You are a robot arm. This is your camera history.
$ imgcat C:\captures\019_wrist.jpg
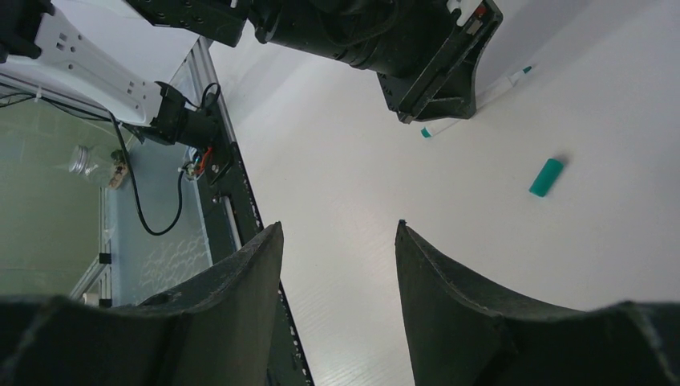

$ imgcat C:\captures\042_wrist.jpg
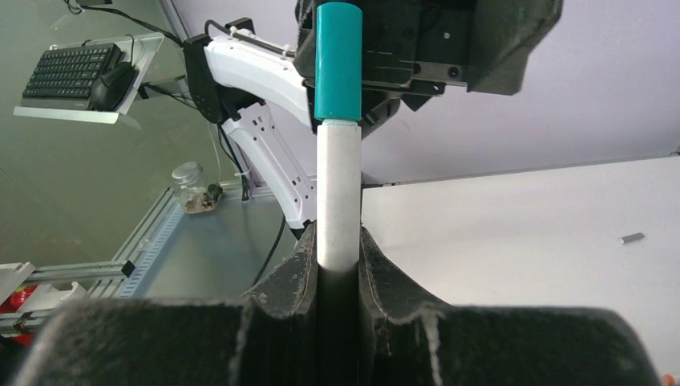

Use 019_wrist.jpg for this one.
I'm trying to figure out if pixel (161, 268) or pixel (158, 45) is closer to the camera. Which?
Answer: pixel (161, 268)
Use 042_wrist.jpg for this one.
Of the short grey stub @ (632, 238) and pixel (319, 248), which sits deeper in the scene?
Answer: the short grey stub @ (632, 238)
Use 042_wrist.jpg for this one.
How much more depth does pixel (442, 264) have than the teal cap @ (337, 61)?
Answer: approximately 524 mm
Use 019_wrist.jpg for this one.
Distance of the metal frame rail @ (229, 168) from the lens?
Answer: approximately 583 mm
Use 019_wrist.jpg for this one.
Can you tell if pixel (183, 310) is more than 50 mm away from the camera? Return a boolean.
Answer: true
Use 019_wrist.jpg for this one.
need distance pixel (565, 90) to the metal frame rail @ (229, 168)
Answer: approximately 483 mm
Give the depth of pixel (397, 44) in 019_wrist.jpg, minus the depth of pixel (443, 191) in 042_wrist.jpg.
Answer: -530 mm
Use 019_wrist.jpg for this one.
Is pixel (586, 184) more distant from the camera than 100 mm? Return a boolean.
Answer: true
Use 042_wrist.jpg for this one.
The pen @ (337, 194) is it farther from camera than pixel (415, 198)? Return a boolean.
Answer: false
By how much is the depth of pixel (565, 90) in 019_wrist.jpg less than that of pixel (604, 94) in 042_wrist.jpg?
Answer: 409 mm
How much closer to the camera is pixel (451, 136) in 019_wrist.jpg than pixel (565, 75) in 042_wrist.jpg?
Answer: 339 mm
